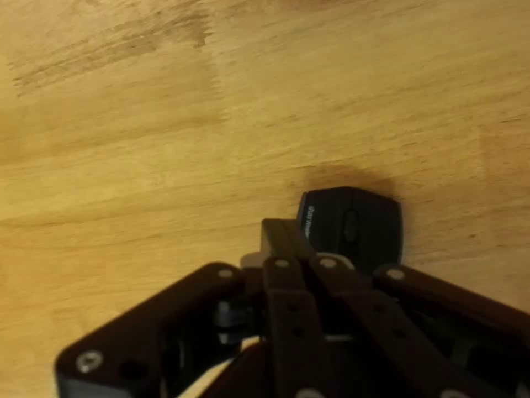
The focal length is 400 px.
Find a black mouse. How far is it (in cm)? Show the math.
Position in the image: (349, 217)
Endpoints: (298, 215), (402, 241)
Apparent size = √((402 − 298)² + (241 − 215)²) = 107 px
Real size ≈ 5.7 cm
Depth = focal length × real size / apparent size = 400 × 5.7 / 107 = 21.3 cm
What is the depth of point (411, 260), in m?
0.241
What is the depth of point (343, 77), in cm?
22.1
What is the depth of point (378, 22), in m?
0.210
